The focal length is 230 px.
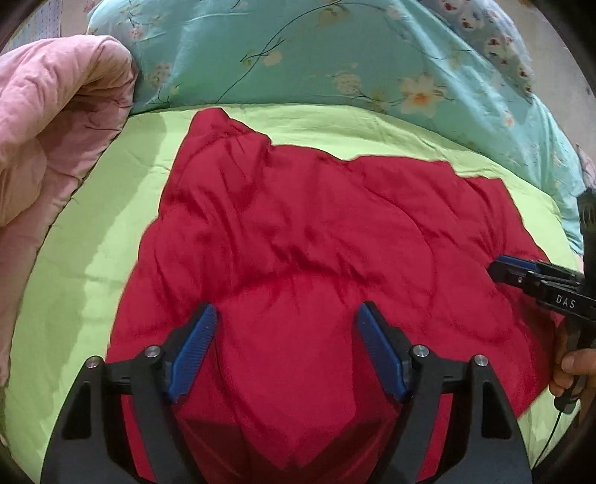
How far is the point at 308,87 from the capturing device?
338 millimetres

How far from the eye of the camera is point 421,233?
14.3 centimetres

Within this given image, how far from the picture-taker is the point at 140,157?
29.3 cm

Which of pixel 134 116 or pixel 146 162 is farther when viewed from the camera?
pixel 134 116

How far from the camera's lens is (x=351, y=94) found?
1.133 feet

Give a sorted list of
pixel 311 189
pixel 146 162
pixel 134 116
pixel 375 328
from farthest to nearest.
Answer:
pixel 134 116 > pixel 146 162 > pixel 311 189 > pixel 375 328

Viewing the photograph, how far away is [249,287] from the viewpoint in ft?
0.397

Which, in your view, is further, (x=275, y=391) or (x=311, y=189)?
(x=311, y=189)

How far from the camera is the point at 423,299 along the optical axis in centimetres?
11.3

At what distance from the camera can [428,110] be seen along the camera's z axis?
1.137 ft

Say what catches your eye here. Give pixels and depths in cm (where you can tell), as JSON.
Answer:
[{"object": "pink quilt", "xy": [56, 130]}, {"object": "green bedsheet", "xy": [93, 231], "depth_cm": 22.3}, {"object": "floral duvet", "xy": [335, 56], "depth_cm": 28.7}]

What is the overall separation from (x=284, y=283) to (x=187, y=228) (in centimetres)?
6.2

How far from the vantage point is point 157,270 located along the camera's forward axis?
0.111 meters

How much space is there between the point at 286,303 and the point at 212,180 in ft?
0.280

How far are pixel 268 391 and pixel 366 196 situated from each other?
5.54 inches

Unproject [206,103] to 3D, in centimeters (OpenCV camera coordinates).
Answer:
(-15.2, -26.8, 35.3)

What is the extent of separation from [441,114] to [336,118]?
242 mm

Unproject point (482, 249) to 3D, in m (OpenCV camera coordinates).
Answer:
(0.158, 0.002, 0.140)
